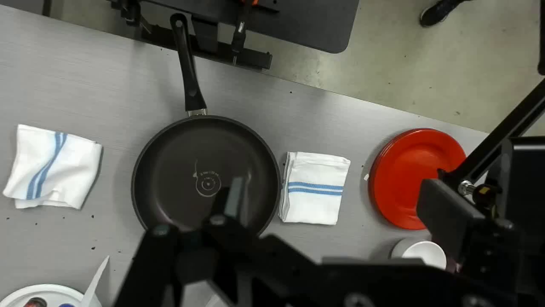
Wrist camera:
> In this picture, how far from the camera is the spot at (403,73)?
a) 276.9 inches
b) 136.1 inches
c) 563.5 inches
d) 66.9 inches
d) 66.9 inches
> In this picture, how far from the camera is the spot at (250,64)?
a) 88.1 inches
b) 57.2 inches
b) 57.2 inches
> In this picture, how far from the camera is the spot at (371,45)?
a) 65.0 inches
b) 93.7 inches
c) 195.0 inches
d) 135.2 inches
a) 65.0 inches
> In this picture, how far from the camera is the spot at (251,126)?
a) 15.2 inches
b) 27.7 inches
b) 27.7 inches
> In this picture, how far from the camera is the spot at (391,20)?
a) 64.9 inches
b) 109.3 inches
a) 64.9 inches
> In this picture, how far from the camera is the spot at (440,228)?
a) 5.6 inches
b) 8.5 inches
a) 5.6 inches
